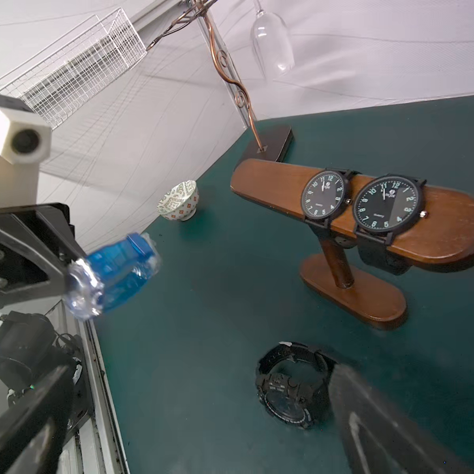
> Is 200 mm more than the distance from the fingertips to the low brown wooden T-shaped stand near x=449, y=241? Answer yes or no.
Yes
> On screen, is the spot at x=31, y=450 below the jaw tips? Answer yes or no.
Yes
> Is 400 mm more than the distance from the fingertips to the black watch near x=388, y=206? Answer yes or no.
Yes
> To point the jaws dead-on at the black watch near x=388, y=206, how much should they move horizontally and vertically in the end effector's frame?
Right: 123 mm / up: 23 mm
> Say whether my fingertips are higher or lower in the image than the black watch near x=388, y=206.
Lower
